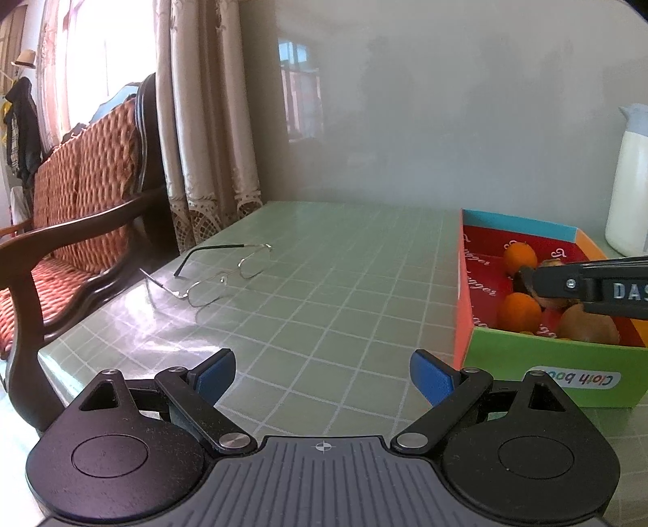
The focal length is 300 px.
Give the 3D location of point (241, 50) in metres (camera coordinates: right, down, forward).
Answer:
(-0.178, -0.489, 0.494)

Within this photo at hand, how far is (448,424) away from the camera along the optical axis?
6.6 centimetres

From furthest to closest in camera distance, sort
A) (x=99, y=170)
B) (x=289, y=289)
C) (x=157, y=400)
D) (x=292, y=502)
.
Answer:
(x=99, y=170)
(x=289, y=289)
(x=157, y=400)
(x=292, y=502)

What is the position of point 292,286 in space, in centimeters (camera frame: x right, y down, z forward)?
(-3.3, 0.7, 31.2)

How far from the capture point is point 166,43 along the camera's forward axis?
0.427m

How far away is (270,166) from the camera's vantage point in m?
0.654

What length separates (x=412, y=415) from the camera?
169 millimetres

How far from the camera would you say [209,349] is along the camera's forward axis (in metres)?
0.231

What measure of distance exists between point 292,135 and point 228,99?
161mm

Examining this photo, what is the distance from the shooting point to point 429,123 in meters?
0.480

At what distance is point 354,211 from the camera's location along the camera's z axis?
52.8 centimetres

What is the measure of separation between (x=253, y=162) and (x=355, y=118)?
9.35 inches

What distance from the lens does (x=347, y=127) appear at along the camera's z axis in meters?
0.546

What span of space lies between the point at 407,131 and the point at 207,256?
41.3 centimetres

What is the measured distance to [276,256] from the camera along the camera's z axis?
1.253ft

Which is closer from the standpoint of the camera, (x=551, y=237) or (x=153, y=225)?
(x=551, y=237)

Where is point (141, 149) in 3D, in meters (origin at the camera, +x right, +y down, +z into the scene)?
(-0.463, -0.328, 0.614)

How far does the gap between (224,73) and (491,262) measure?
604 millimetres

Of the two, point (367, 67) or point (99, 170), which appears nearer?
point (367, 67)

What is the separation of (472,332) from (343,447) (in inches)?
4.55

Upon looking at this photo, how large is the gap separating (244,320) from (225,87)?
0.524 metres

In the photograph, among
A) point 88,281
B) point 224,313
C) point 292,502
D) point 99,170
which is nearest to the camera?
point 292,502

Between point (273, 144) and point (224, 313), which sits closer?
point (224, 313)
